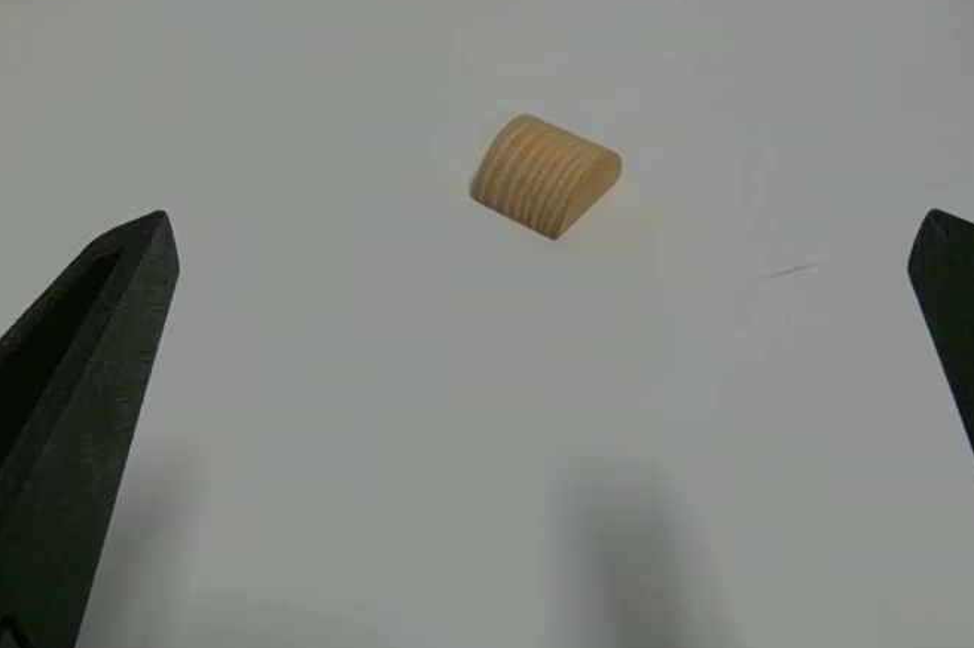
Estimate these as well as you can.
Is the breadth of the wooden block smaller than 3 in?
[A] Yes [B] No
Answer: A
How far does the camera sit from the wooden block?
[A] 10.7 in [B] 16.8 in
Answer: A
